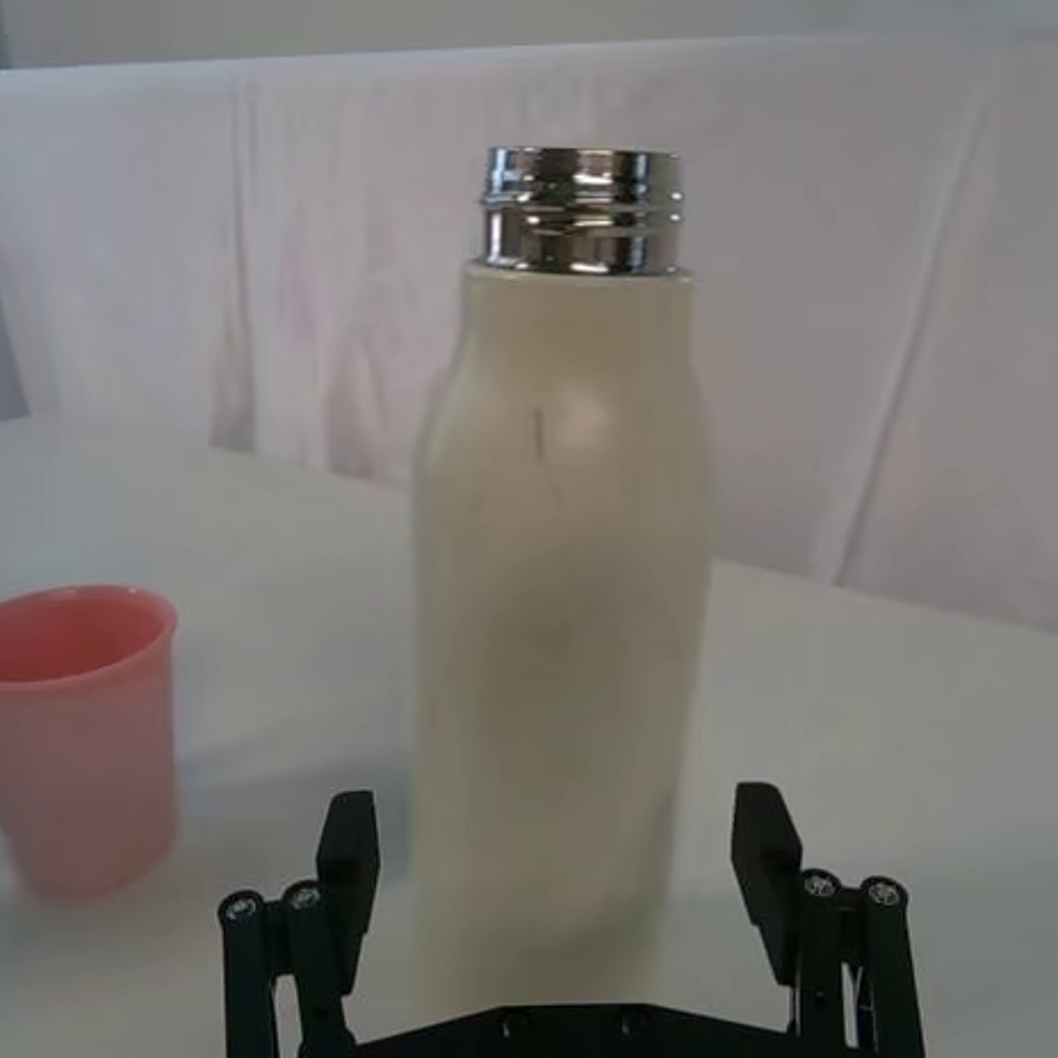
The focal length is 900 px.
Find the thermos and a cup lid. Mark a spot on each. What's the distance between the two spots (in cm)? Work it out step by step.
Thermos: pixel (564, 582), depth ~ 17.2 cm
Cup lid: pixel (582, 210), depth ~ 16.2 cm
Offset across the image ~ 6.8 cm
Depth offset = 17.2 - 16.2 = 1.0 cm
Distance = sqrt(offset across the image**2 + depth offset**2) = sqrt(6.8**2 + 1.0**2) = 6.9 cm
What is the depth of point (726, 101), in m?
0.534
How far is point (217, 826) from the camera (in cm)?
32.0
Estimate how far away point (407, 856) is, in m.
0.310
